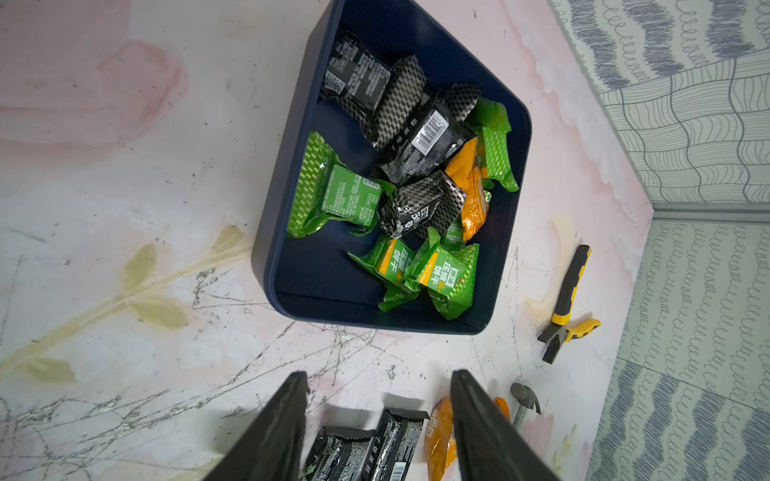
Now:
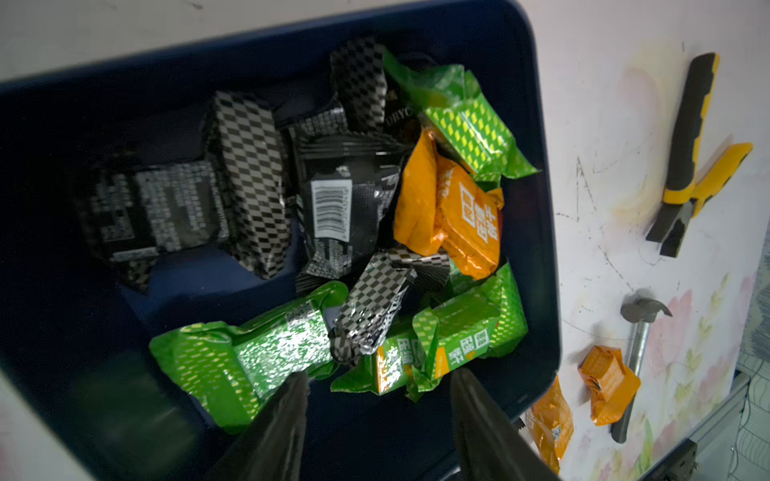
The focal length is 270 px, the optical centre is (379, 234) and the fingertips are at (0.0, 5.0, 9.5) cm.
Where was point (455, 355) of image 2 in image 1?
[436, 273]
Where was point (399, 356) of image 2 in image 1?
[399, 261]
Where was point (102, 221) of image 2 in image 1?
[336, 55]
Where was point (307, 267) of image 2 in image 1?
[384, 164]
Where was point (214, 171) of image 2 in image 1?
[389, 79]
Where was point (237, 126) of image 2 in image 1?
[412, 72]
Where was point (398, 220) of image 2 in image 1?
[452, 162]
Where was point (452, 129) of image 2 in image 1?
[489, 145]
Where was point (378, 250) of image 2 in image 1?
[434, 173]
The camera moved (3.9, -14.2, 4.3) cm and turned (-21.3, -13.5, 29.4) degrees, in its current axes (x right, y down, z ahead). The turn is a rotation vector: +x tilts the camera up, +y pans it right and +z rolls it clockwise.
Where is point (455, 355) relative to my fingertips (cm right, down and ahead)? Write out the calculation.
Match in image 1: (436, 273)
Lens distortion: small
Without the rotation = (436, 273) rotated by (21.3, 13.5, -29.4) degrees = (495, 119)
Disparity in y = 119 - 355 = -236 px
Pixels from centre = 119 - 234 = -115 px
Depth = (focal length · move down - pixels from centre · move ahead) / disparity = (270 · (-14.2) - (-115) · 4.3) / (-236) = (-3834 - (-494.5)) / (-236) = -3339.5 / (-236) = 14.2 cm
Right of the camera ≈ 4.0 cm
Down from the camera ≈ 6.0 cm
From the fingertips = (right, down, depth) - fingertips = (4.0, 6.0, 14.2) - (0.0, 5.0, 9.5) = (4.0, 1.0, 4.7) cm
Between the fingers? no
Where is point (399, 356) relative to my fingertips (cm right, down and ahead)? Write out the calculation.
Match in image 1: (399, 261)
Lens distortion: small
Without the rotation = (399, 261) rotated by (21.3, 13.5, -29.4) degrees = (450, 129)
Disparity in y = 129 - 356 = -227 px
Pixels from centre = 129 - 234 = -105 px
Depth = (focal length · move down - pixels from centre · move ahead) / disparity = (270 · (-14.2) - (-105) · 4.3) / (-227) = (-3834 - (-451.5)) / (-227) = -3382.5 / (-227) = 14.9 cm
Right of the camera ≈ 1.1 cm
Down from the camera ≈ 6.3 cm
From the fingertips = (right, down, depth) - fingertips = (1.1, 6.3, 14.9) - (0.0, 5.0, 9.5) = (1.1, 1.3, 5.4) cm
Between the fingers? no
